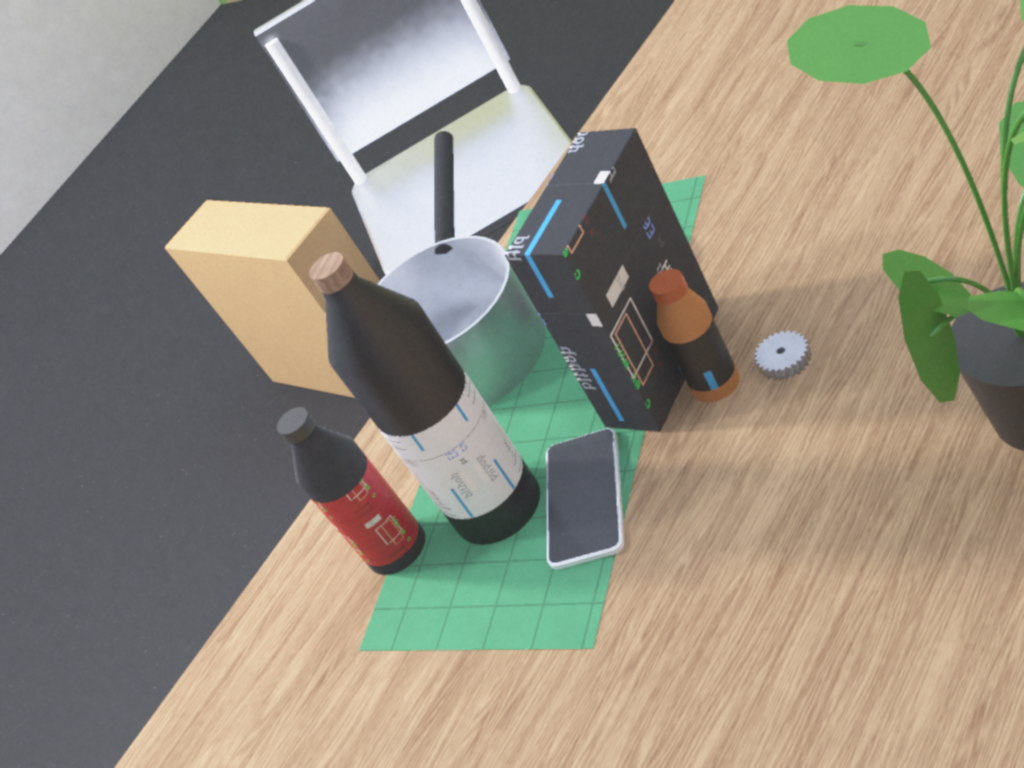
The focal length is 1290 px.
Looking at the bottle @ (x=352, y=494), how wide is it?
A) 19 cm
B) 11 cm
C) 6 cm
-> C
Looking at the gear @ (x=783, y=355), how wide is it?
A) 5 cm
B) 14 cm
C) 8 cm
-> A
The pot @ (x=468, y=291) or the bottle @ (x=352, y=494), which one's closer?
A) the pot
B) the bottle
-> B
I need the actual distance from the bottle @ (x=352, y=494) to the pot @ (x=468, y=291), not the on-screen one.
A) 20 cm
B) 35 cm
-> B
